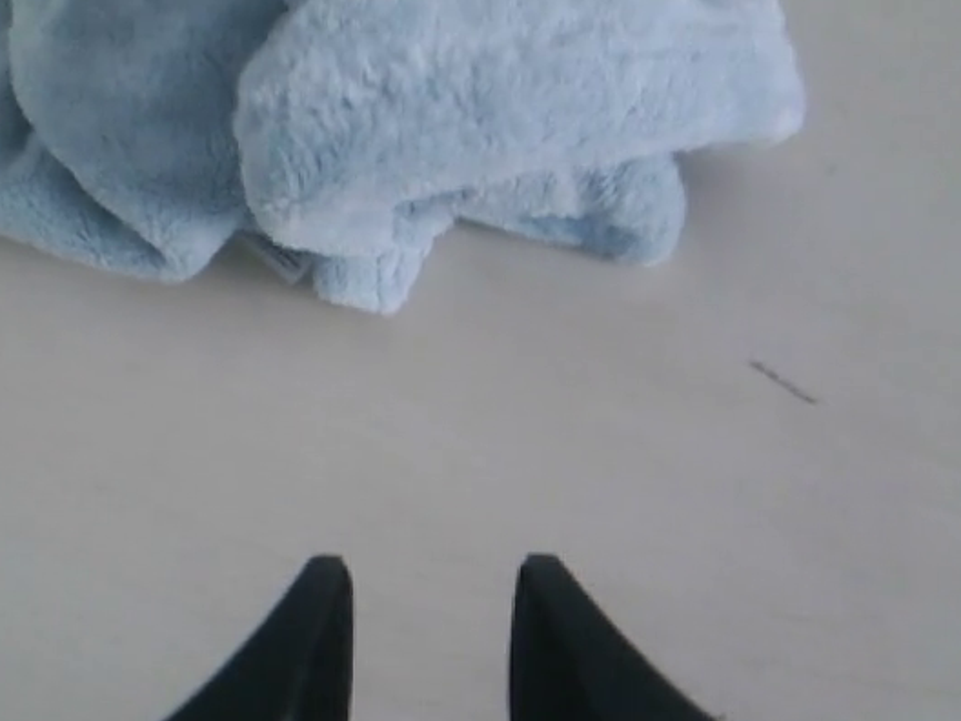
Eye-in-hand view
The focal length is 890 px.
Input: The towel at pixel (461,111) — how much sideways and how much up or down to line up, in millimeters? Return JSON. Positive means right and down.
Output: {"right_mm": 5, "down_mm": -61}
Input: What's the forward offset of the towel at pixel (461,111) from the fingertips along the tool axis, in millimeters? Return JSON.
Output: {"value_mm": 69}
